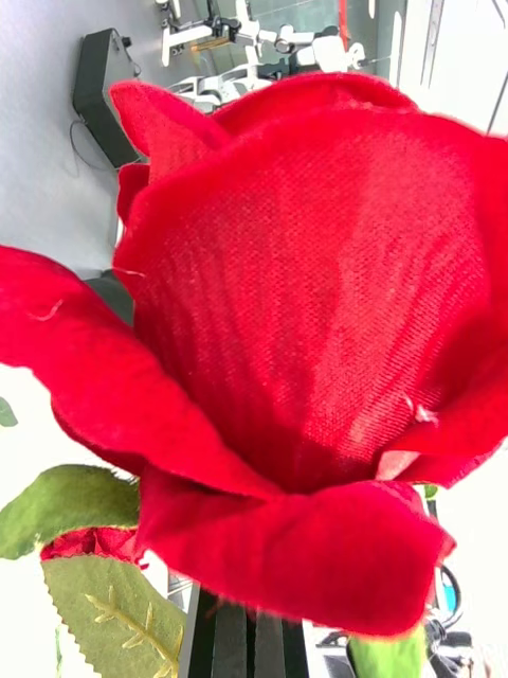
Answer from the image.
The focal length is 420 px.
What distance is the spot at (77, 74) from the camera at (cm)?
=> 214.8
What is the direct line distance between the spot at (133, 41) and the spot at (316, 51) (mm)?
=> 1627
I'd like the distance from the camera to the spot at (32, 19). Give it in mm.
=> 1838
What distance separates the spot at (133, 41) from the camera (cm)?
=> 288.3
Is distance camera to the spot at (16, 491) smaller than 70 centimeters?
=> Yes
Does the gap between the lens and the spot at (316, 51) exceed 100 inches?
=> No
